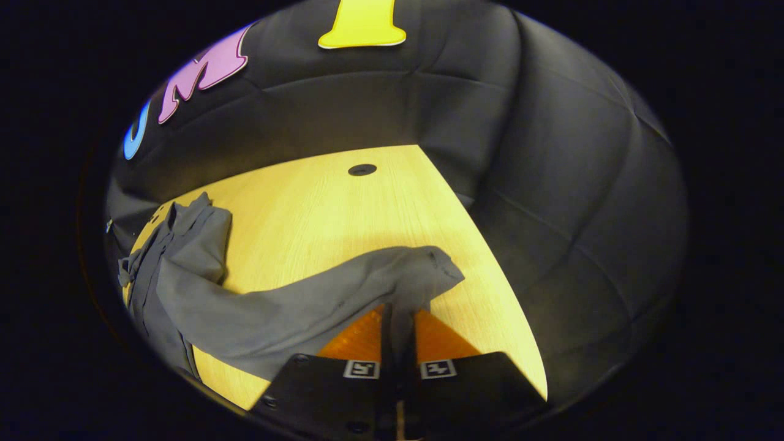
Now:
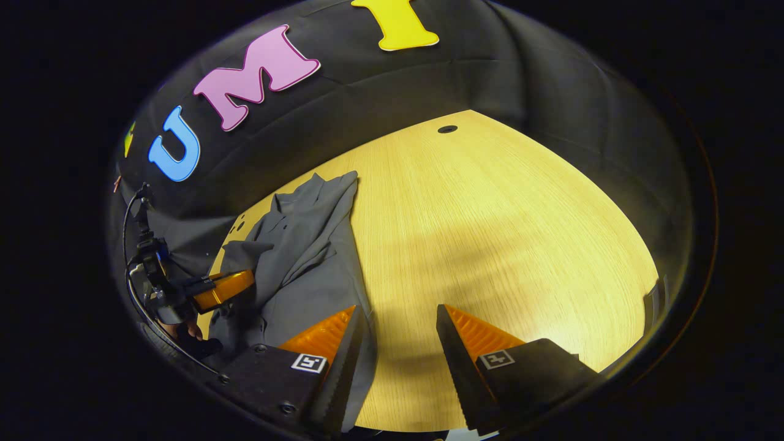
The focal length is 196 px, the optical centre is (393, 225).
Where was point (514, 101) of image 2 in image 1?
[480, 144]
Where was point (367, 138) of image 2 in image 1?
[274, 158]
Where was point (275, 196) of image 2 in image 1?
[174, 204]
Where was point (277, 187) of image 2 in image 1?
[190, 190]
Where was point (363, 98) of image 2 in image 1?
[277, 107]
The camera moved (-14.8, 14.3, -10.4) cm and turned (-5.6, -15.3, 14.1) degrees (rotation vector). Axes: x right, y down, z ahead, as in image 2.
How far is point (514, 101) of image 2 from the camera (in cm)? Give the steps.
Match in image 1: (480, 144)
Lens distortion: too large to triangulate
Depth by eye ≈ 41.2 cm
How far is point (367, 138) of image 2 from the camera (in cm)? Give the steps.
Match in image 1: (274, 158)
Lens distortion: too large to triangulate
Depth by eye ≈ 56.5 cm
